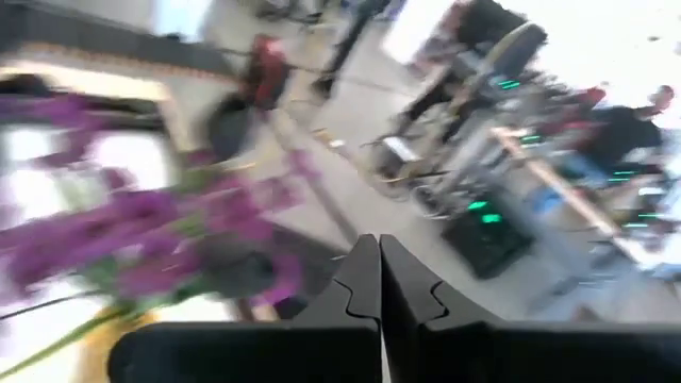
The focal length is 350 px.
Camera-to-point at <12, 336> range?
34 cm
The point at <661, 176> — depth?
284 cm
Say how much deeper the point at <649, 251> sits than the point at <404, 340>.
293 cm
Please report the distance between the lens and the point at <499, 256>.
279 cm
